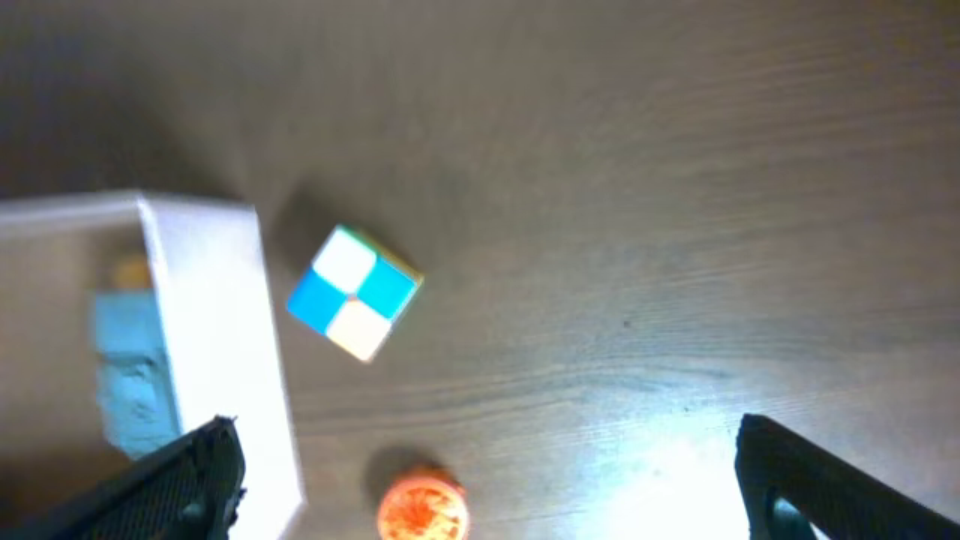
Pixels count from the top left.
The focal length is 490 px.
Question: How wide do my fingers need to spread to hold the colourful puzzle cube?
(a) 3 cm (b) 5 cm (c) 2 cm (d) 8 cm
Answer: b

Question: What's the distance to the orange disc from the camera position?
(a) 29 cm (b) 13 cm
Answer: a

